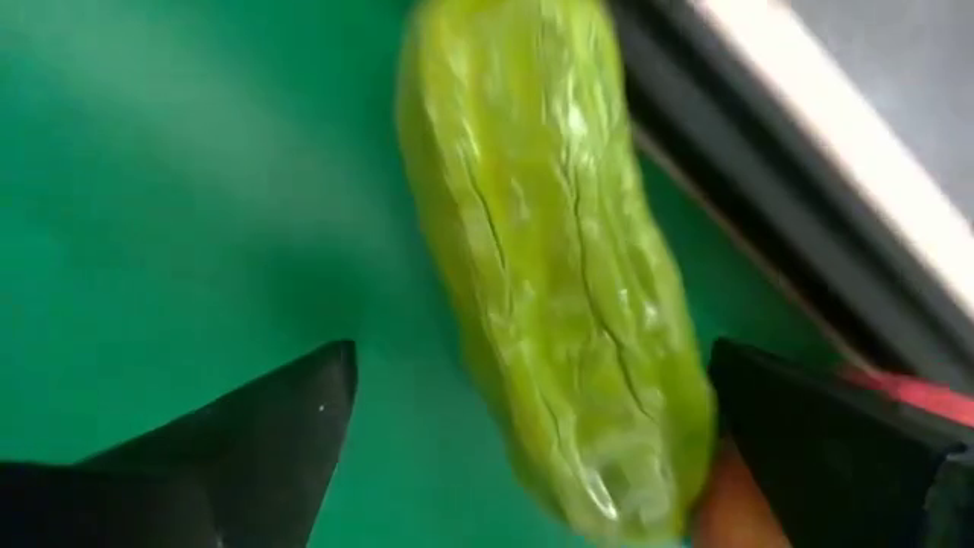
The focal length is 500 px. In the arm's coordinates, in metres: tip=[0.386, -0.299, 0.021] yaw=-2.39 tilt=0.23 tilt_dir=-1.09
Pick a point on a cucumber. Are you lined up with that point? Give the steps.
Cucumber: at (556, 261)
Where the gripper would land: (545, 360)
Gap right in the picture ≈ -0.002 m
Gap up in the picture ≈ 0.025 m
Picture right, in the arm's axes = (cos(yaw), sin(yaw)) = (cos(-2.39), sin(-2.39)) = (-0.731, -0.683)
Picture up, in the arm's axes = (-sin(yaw), cos(yaw)) = (0.683, -0.731)
Move = gap right × picture right + gap up × picture up = -0.002 × (-0.731, -0.683) + 0.025 × (0.683, -0.731) = (0.019, -0.017) m
Goal = tip + move = (0.386, -0.299) + (0.019, -0.017) = (0.405, -0.316) m
Length of the move = √(0.019² + (-0.017)²) = 0.025 m
Lined up (within 0.02 m)? 0.025 ≥ 0.02, so no
